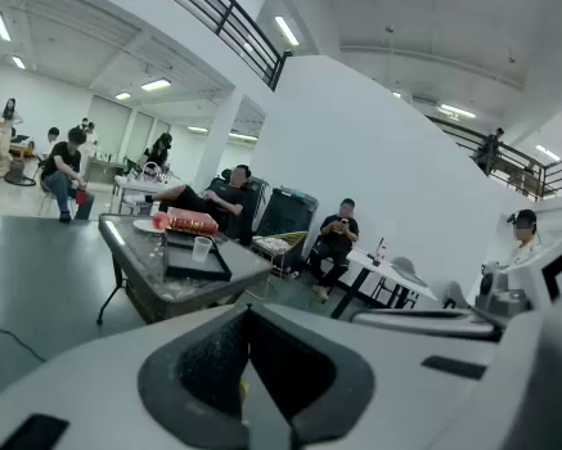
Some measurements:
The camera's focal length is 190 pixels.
Distance of the spot at pixel <344, 220> from the lens?
About 253 cm.
Let me know the depth of the spot at pixel <242, 88>.
About 267 cm.
Is the spot at pixel <124, 309> or is the spot at pixel <281, 296> the farther one from the camera?
The spot at pixel <281, 296>.
How far is the spot at pixel <153, 120> from where the picture was taken?
About 445 cm.
